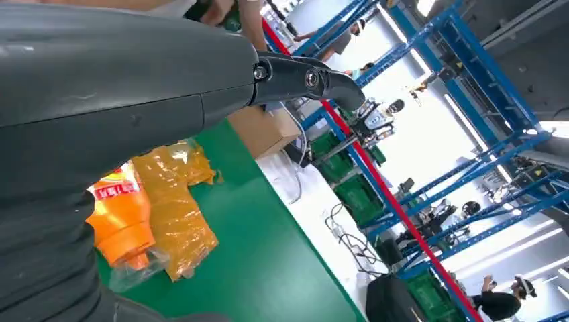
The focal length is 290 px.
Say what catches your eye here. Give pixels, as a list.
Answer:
- sheet (174, 201)

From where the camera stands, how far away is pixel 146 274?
1.129 ft
